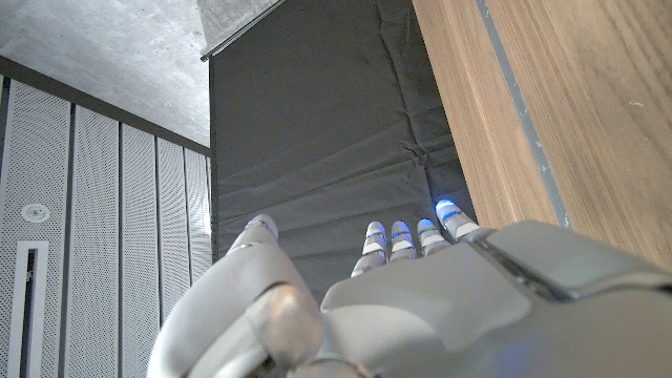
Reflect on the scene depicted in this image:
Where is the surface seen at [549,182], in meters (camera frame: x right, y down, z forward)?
(0.206, -0.017, 0.226)

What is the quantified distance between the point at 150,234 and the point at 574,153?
5.730ft

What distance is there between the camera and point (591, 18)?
14.9 centimetres

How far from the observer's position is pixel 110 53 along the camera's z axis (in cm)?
102.1

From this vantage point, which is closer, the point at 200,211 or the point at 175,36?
the point at 175,36

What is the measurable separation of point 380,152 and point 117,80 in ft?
4.533

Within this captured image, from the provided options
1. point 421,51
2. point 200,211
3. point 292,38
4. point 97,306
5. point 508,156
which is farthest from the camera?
point 200,211

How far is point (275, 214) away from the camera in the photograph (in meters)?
0.788

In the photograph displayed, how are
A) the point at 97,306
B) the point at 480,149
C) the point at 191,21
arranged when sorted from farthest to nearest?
the point at 97,306 → the point at 191,21 → the point at 480,149

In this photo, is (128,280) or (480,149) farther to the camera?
(128,280)

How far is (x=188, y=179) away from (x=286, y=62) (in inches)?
48.75

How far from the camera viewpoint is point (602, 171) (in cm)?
16.7

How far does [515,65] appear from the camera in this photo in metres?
0.237

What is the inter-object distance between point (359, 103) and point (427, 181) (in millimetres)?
302

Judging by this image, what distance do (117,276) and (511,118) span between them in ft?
5.377

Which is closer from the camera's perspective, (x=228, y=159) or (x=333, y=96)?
(x=333, y=96)

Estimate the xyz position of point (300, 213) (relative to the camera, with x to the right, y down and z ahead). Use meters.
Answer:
(-0.118, 0.039, 0.753)

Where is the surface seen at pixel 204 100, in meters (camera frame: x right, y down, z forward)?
(-0.793, -0.550, 1.387)

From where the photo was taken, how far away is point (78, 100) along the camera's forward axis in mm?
1162

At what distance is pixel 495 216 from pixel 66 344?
157.5 centimetres

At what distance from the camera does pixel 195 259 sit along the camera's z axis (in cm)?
160.7

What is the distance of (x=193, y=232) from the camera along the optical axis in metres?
1.635

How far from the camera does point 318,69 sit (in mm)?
796
